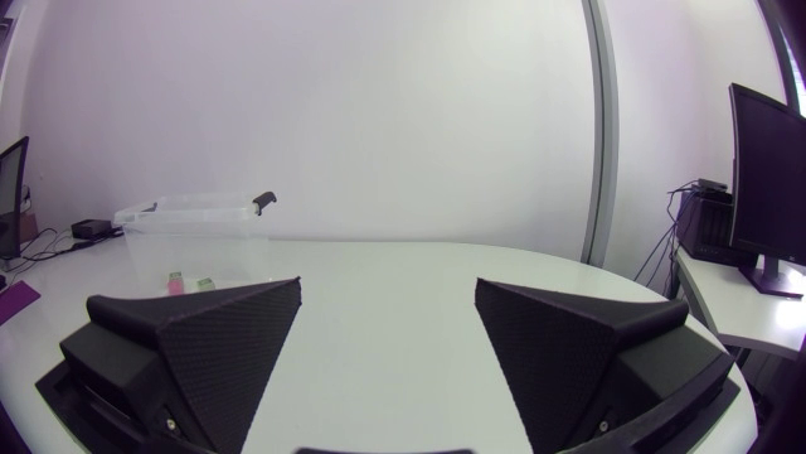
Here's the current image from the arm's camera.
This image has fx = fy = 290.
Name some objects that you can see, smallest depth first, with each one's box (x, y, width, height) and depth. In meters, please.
- clear plastic bin: [115, 193, 161, 102]; 0.376 m
- pink and green object: [167, 272, 18, 23]; 0.387 m

